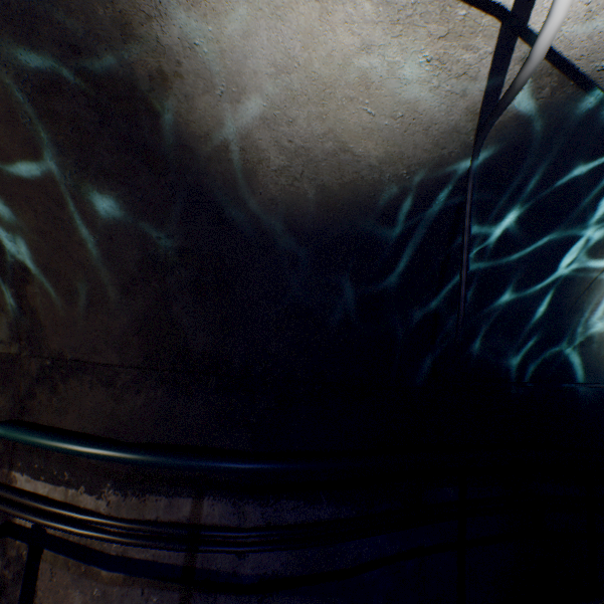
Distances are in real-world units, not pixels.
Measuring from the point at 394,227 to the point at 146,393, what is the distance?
7.08 feet

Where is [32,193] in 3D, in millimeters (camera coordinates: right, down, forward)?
(-1740, -701, 2079)

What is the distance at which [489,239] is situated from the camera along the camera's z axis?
2510 mm

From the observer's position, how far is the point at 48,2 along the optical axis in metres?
1.34

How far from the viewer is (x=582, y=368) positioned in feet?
11.8

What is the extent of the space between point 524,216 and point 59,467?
4.05m

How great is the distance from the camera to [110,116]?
5.53ft

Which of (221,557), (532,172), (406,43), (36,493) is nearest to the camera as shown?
(406,43)

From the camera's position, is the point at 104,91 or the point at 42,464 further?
the point at 42,464

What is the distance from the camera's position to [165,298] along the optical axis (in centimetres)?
228

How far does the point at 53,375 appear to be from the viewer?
8.60ft

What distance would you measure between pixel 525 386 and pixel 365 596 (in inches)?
97.5

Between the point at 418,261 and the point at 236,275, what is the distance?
4.46ft

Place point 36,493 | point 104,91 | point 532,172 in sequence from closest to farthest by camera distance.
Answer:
point 104,91
point 532,172
point 36,493

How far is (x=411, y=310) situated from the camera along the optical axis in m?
2.69

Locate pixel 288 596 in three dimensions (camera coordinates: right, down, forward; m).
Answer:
(-0.10, 2.19, 2.36)

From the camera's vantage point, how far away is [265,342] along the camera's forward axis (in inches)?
93.0

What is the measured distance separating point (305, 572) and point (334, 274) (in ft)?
7.45

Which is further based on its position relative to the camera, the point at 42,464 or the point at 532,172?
the point at 42,464

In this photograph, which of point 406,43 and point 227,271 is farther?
point 227,271

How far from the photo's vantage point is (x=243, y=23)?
1.35 m

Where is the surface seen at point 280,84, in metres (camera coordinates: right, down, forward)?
(-0.10, -1.02, 1.53)

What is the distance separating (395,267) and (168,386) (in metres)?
1.91
